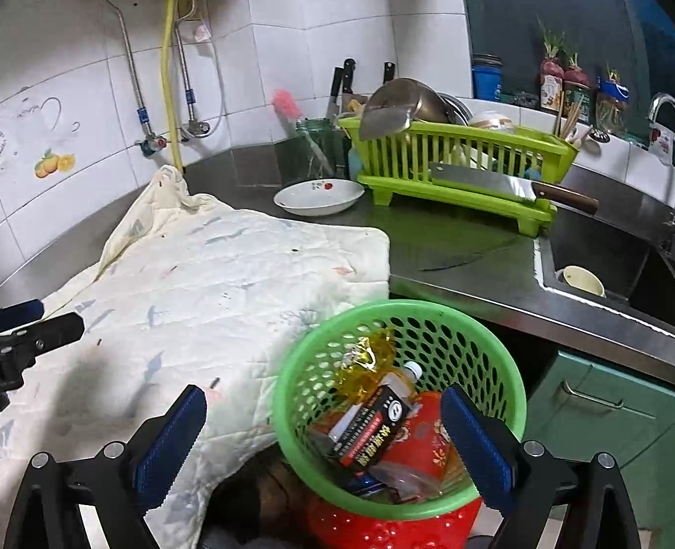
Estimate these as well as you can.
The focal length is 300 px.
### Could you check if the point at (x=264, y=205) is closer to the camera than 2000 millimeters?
Yep

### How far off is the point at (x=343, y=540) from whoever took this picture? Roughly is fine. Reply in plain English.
From where the picture was taken, the point at (x=343, y=540) is about 322 millimeters away.

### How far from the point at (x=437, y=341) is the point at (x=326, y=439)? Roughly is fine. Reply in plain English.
Between the point at (x=326, y=439) and the point at (x=437, y=341), the distance is 196 millimeters.

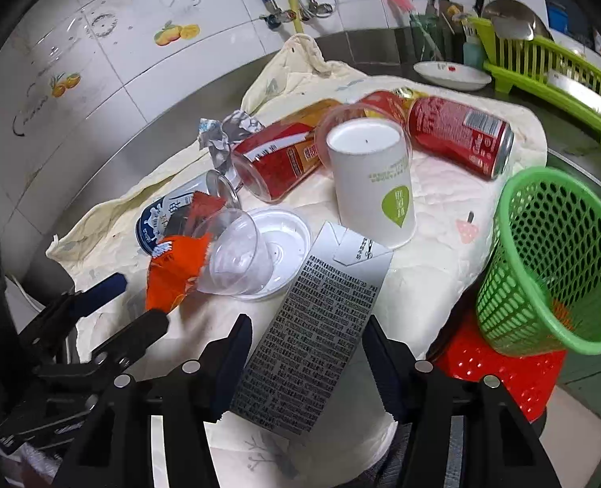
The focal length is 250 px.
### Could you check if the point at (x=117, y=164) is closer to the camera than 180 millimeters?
Nope

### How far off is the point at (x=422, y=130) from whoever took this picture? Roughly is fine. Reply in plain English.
From where the picture was taken, the point at (x=422, y=130) is about 214 millimeters away.

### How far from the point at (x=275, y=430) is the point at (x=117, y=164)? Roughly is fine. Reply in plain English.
Between the point at (x=117, y=164) and the point at (x=275, y=430), the distance is 501 millimeters.

